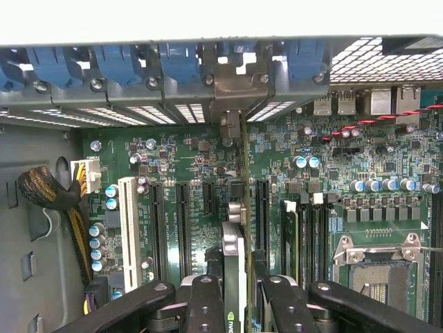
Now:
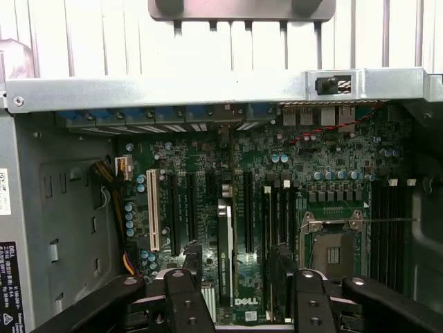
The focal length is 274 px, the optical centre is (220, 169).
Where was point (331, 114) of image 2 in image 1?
[385, 98]
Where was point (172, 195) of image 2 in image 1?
[155, 213]
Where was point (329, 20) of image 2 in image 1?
out of view
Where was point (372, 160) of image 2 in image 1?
[433, 164]
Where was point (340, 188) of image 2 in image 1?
[390, 203]
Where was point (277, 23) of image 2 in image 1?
out of view
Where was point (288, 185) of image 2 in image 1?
[320, 200]
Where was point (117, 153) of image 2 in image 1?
[81, 154]
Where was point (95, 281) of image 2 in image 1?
out of view
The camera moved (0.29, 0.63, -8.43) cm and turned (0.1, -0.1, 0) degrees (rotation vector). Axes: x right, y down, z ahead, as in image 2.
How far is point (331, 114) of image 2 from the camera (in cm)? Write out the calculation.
Same point in image 1: (385, 98)
Lens distortion: small
With the camera's turn undone = (385, 98) rotated by (-0.1, 0.1, 0) degrees = (386, 98)
Disparity in x = 386 - 331 = 55 px
Pixels from centre = 386 - 220 = 166 px
Depth = (focal length · move right - pixels from centre · move ahead) / disparity = (274 · 0.29 - 166 · (-8.43)) / 55 = (79.46 - (-1399.38)) / 55 = 1478.84 / 55 = 26.9 cm
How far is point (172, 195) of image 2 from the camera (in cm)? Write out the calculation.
Same point in image 1: (155, 213)
Lens distortion: small
With the camera's turn undone = (155, 213) rotated by (-0.1, 0.1, 0) degrees = (155, 213)
Disparity in y = 213 - 195 = 18 px
Pixels from centre = 213 - 169 = 44 px
Depth = (focal length · move down - pixels from centre · move ahead) / disparity = (274 · 0.63 - 44 · (-8.43)) / 18 = (172.62 - (-370.92)) / 18 = 543.54 / 18 = 30.2 cm
